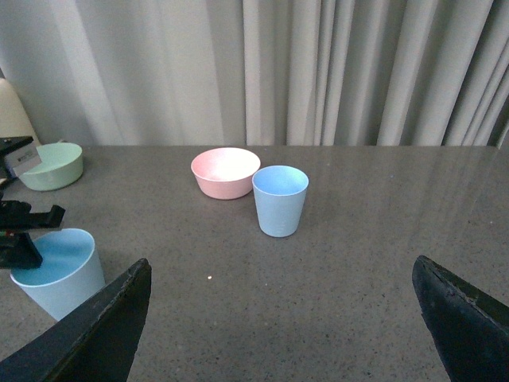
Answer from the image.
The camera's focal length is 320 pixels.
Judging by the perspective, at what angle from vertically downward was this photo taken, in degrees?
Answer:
57°
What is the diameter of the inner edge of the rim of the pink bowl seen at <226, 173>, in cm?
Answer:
11.4 cm
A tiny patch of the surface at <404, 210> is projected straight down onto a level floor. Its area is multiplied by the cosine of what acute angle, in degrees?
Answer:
0°
